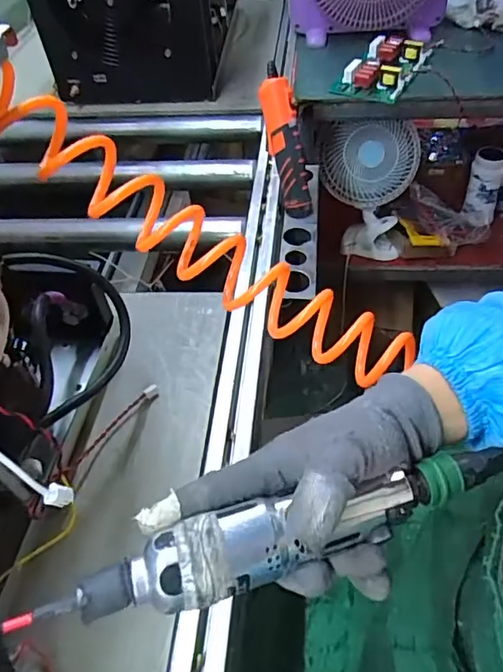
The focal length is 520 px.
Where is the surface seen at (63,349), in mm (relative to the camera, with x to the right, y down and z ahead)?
(-206, 12, 593)

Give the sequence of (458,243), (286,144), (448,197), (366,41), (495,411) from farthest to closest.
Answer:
(448,197)
(458,243)
(366,41)
(286,144)
(495,411)

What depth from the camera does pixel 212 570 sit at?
0.273m

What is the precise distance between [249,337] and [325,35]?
72.5cm

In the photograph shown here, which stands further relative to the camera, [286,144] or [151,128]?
[151,128]

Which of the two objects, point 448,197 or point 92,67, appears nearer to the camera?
point 92,67

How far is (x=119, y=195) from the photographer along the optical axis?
0.398 meters

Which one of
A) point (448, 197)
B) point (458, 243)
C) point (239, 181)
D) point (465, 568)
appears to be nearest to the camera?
point (465, 568)

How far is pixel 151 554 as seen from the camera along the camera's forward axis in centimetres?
28.0

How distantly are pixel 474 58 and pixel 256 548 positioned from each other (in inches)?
35.70

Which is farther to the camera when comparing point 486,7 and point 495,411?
point 486,7

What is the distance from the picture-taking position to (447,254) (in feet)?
3.669

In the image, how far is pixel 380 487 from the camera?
0.985ft

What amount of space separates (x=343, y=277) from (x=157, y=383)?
0.721m

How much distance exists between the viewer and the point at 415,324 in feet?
4.091

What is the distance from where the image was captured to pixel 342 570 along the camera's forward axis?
11.98 inches

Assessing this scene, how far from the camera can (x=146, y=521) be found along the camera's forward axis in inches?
11.47

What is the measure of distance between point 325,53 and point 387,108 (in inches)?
7.67

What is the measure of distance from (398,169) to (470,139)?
468mm

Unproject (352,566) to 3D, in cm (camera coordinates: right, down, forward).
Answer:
(5.6, 12.5, 30.1)

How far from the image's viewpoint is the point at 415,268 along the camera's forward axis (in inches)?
44.97

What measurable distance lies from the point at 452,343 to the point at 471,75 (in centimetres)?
68.4

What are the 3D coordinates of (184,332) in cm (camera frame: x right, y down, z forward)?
(-7.5, -0.6, 59.7)
